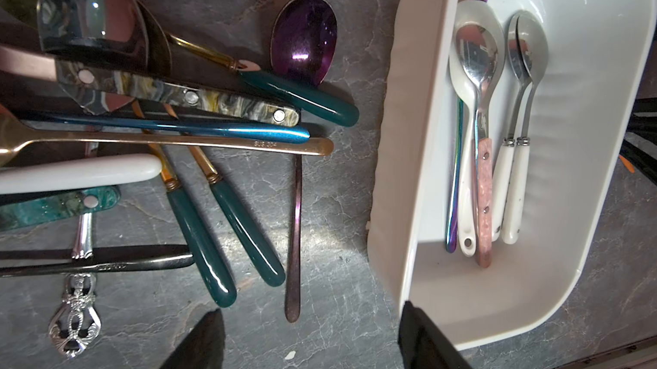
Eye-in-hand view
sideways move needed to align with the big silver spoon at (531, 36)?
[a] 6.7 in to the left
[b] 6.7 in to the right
b
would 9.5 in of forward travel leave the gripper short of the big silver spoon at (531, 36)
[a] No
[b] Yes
a
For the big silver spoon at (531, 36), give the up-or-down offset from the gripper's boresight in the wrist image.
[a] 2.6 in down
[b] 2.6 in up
b
